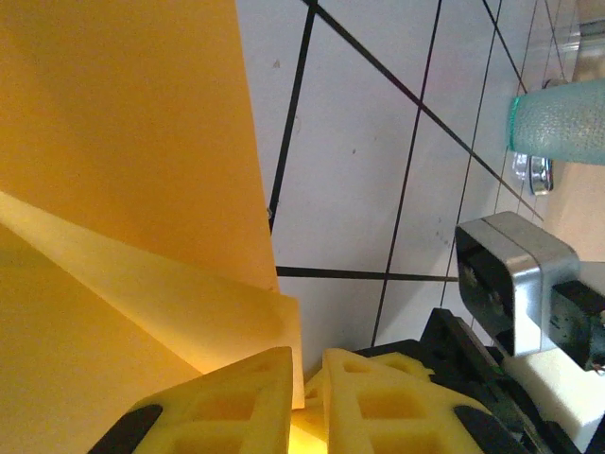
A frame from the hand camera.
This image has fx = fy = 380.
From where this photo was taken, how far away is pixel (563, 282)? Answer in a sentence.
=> From where the picture was taken, pixel (563, 282) is about 11.8 centimetres away.
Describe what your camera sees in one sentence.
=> Yellow gripper fingers are next to a large folded sheet of yellow-orange material, over a white tiled surface with black lines, with a teal textured cup and a silvery metal piece on the right.
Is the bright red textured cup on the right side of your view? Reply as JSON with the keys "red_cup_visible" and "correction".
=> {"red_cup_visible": false, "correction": "The textured cup on the right is teal, not red."}
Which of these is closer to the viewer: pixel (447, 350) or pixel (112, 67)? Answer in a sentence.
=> When pixel (447, 350) and pixel (112, 67) are compared by distance to the camera, the closer is pixel (112, 67).
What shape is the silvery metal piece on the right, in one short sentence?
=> It is boxy, with rounded corners.
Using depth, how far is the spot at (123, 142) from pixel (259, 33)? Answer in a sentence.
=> distance from the spot at (123, 142) to pixel (259, 33) is roughly 5.8 centimetres
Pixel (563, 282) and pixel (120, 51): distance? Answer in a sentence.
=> Pixel (120, 51) lies at a distance from pixel (563, 282) of about 14.6 centimetres.
